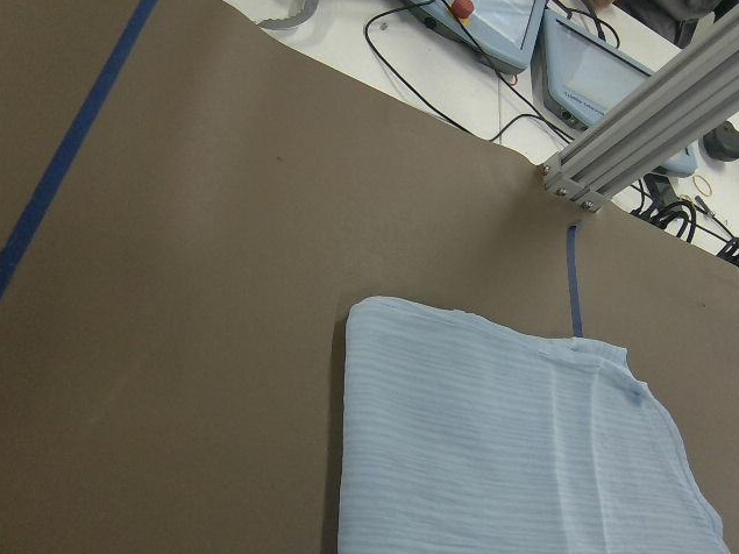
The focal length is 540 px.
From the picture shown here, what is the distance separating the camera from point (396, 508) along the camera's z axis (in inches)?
12.36

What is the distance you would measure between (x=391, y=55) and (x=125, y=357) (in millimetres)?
527

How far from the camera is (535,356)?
419 millimetres

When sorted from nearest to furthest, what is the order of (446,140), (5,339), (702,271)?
(5,339) < (446,140) < (702,271)

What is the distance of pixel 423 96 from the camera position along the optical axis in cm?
66.9

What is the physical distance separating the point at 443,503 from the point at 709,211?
792 mm

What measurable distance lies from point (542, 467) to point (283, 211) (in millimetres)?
252

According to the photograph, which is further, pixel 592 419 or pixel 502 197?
pixel 502 197

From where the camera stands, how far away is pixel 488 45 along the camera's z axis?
2.399 ft

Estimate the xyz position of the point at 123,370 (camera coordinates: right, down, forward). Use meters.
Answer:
(-0.128, 0.049, 0.282)

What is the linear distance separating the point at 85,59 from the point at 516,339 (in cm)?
35.9

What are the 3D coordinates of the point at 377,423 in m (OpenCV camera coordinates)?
(0.005, 0.090, 0.333)

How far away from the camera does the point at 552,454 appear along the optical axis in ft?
1.261

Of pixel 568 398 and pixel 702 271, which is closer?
pixel 568 398

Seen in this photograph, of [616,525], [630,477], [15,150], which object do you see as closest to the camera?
[15,150]

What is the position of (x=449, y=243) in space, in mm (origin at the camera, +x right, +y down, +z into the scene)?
(64, -26, 430)

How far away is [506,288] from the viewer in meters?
0.438

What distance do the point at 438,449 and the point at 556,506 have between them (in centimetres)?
9.7

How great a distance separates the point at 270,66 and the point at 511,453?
1.109ft

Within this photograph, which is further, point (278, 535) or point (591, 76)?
point (591, 76)

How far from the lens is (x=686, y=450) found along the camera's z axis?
45.1 cm

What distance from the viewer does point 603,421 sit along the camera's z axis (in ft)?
1.385

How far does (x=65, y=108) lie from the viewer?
330mm
